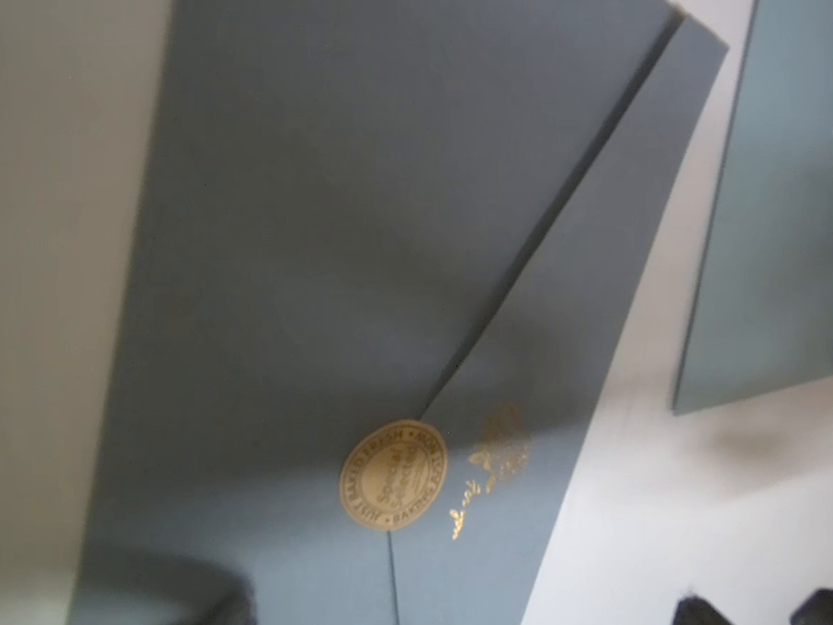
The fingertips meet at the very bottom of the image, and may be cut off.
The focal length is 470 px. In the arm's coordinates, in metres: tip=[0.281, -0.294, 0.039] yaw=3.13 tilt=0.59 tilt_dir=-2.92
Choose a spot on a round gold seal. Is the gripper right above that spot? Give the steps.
Round gold seal: pixel (394, 474)
Going straight down, the gripper lands at: (411, 550)
Error right in the picture ≈ -0.003 m
Error up in the picture ≈ 0.021 m
Picture right, in the arm's axes = (cos(yaw), sin(yaw)) = (cos(3.13), sin(3.13)) = (-1.000, 0.012)
Picture up, in the arm's axes = (-sin(yaw), cos(yaw)) = (-0.012, -1.000)
Move = error right × picture right + error up × picture up = -0.003 × (-1.000, 0.012) + 0.021 × (-0.012, -1.000) = (0.003, -0.021) m
Target = tip + move = (0.281, -0.294) + (0.003, -0.021) = (0.284, -0.315) m
Length of the move = √(0.003² + (-0.021)²) = 0.021 m
Lined up (within 0.02 m)? 0.021 ≥ 0.02, so no
